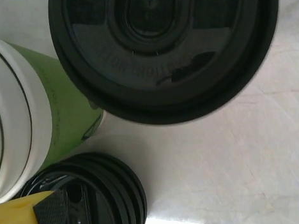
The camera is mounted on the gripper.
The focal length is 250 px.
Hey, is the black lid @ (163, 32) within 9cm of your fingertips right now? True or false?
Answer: True.
